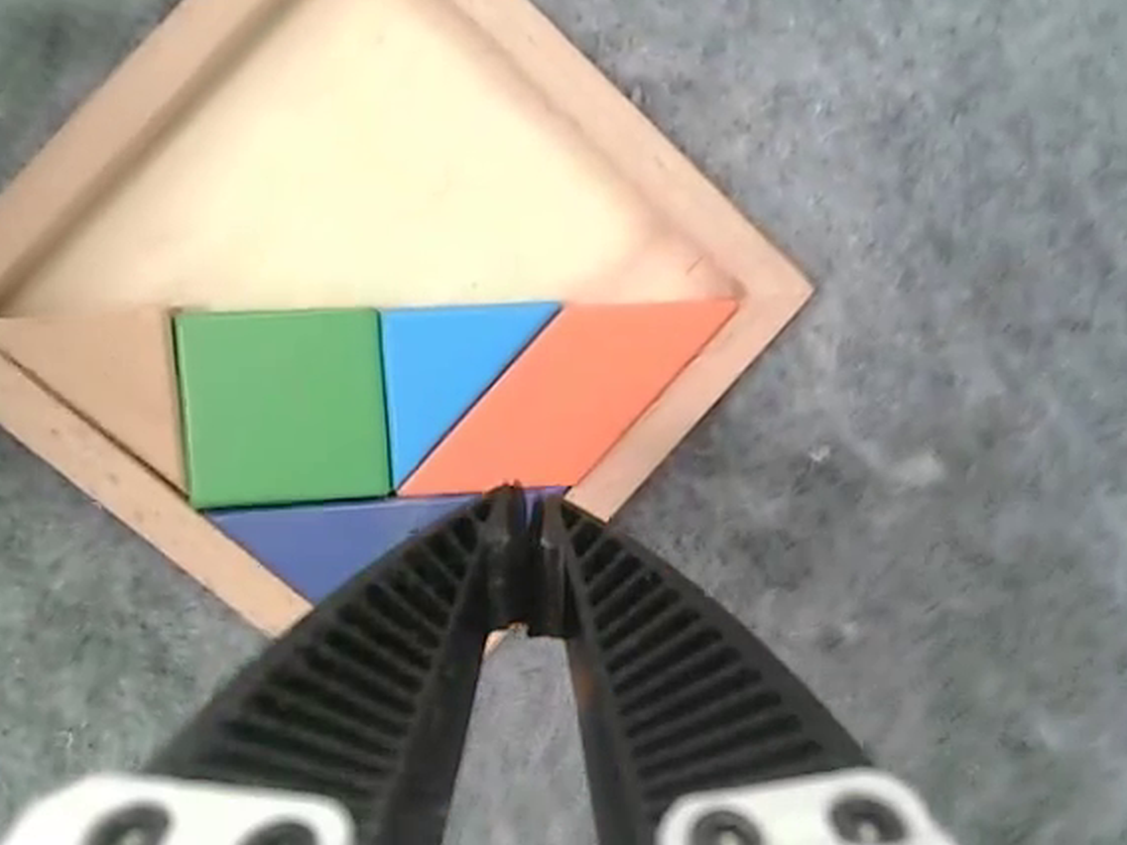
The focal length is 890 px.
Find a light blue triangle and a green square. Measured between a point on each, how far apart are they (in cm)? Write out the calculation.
Light blue triangle: at (447, 354), depth ≈ 17.4 cm
Green square: at (280, 385), depth ≈ 17.0 cm
Offset in the image plane ≈ 3.1 cm
Depth offset = 17.4 - 17.0 = 0.4 cm
Distance = √(offset in the image plane² + depth offset²) = √(3.1² + 0.4²) = 3.1 cm
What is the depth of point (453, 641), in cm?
10.1
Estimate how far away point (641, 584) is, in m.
0.11
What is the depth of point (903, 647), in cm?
19.9
